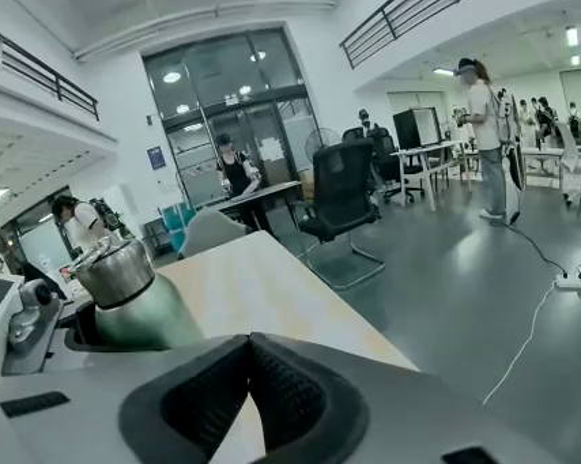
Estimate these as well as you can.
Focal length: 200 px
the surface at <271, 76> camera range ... 4.10 m
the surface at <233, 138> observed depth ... 4.07 m
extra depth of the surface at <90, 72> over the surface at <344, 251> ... 0.32 m
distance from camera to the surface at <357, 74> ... 4.15 m
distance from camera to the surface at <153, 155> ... 3.29 m
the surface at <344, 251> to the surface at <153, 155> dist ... 3.82 m
